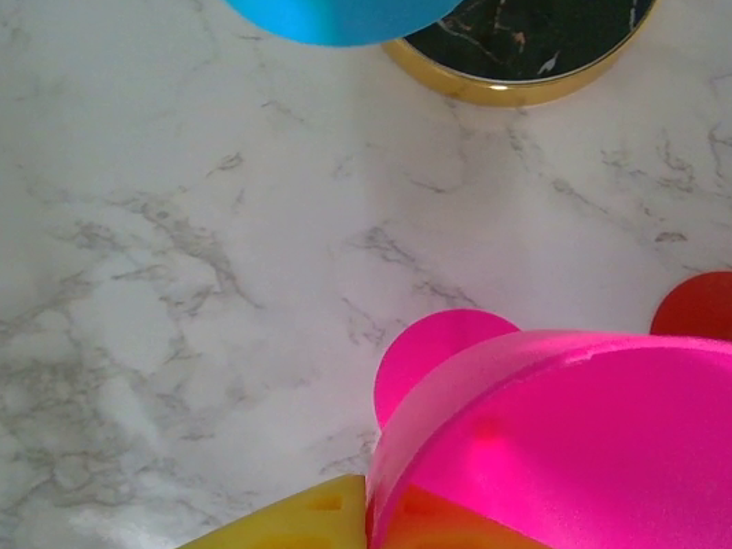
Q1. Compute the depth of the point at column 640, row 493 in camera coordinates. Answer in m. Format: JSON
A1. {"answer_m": 0.114}

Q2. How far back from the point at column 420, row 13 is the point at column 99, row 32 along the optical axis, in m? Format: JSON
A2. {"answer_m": 0.170}

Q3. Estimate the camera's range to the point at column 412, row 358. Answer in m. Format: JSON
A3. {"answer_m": 0.229}

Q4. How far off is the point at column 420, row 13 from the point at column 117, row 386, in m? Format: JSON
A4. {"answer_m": 0.226}

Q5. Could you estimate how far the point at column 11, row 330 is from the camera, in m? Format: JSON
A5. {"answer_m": 0.275}

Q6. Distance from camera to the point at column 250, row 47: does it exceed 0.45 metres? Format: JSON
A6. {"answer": false}

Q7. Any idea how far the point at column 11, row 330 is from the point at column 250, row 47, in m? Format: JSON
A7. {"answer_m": 0.194}

